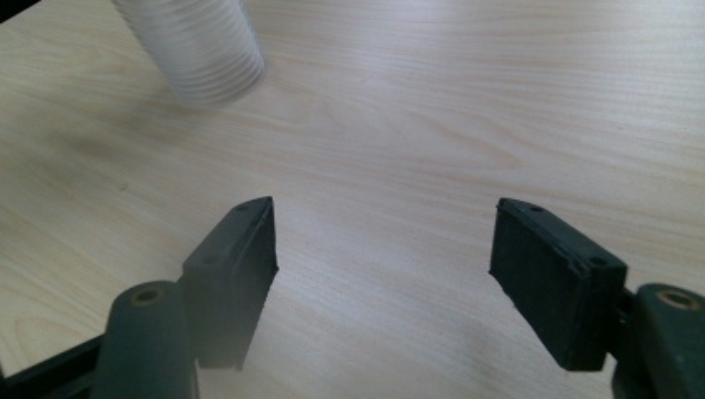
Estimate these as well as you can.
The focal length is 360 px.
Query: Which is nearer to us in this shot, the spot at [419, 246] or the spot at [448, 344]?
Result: spot at [448, 344]
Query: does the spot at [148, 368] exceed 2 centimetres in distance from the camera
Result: Yes.
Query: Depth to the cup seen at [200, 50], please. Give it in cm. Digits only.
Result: 22.0
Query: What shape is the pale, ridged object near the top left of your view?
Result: Roughly cylindrical
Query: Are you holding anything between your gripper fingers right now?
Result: No, nothing.
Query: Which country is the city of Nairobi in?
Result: Nairobi is in Kenya.
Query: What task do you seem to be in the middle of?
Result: Possibly reaching to pick something up from the table
